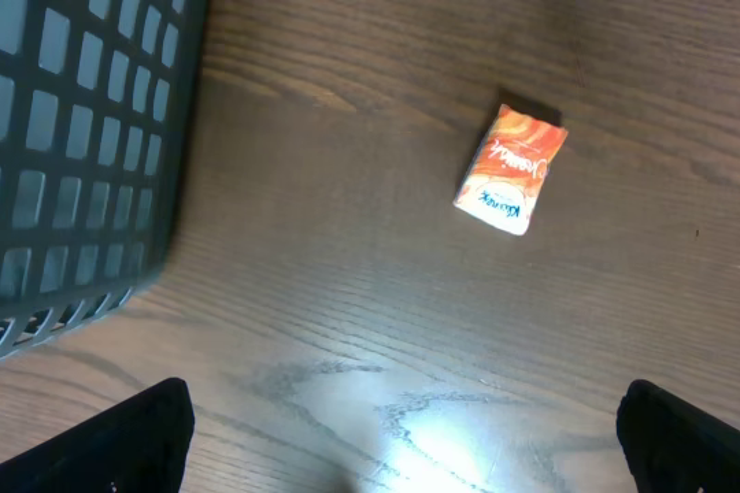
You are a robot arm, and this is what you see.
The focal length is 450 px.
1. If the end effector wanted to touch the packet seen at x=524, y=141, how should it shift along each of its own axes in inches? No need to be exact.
right by 3, then up by 0, then forward by 8
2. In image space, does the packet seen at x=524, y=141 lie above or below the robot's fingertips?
above
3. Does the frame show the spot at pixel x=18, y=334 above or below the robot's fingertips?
above
